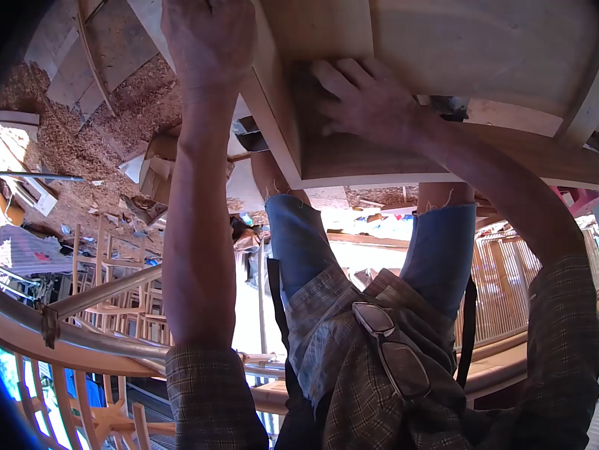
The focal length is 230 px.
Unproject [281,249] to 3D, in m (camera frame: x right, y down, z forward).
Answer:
(-0.034, 0.045, 0.428)

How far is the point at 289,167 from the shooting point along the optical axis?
0.824 feet

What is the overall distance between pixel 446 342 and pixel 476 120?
718 millimetres

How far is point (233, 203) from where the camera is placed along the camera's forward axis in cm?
132.4

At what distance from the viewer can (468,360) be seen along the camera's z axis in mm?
260

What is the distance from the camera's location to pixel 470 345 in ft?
0.878

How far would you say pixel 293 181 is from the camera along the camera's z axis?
0.885 feet

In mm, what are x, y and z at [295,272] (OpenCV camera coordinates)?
(-7, 84, 402)

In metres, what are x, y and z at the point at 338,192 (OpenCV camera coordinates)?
(0.194, -0.163, 1.133)

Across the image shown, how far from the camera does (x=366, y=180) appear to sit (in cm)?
26.1

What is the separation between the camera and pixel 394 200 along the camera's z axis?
1.172 m

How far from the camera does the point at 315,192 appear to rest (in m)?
1.164

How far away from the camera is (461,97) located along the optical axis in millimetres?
230

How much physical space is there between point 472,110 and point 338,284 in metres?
0.725

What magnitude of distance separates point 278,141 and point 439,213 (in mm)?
251
